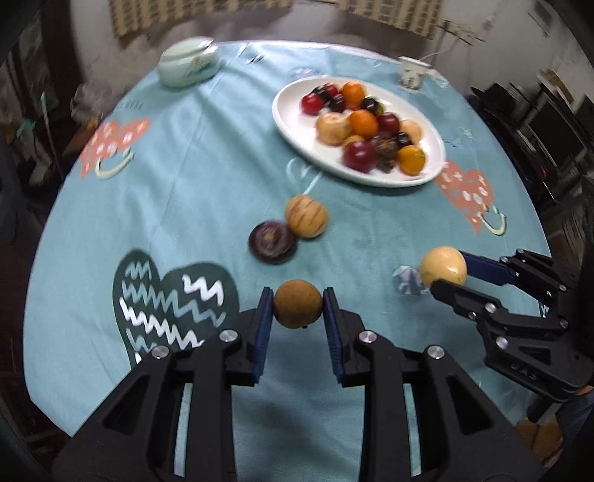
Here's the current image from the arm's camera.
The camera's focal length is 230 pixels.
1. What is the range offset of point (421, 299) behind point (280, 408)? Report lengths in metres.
0.056 m
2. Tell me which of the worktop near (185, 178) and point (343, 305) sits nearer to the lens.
Point (343, 305)
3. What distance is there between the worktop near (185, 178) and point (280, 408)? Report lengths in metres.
0.256 m
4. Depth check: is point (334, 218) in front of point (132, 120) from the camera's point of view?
Yes
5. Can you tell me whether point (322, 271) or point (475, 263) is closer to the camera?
Point (475, 263)
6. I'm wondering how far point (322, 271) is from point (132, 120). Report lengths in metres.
0.396 m
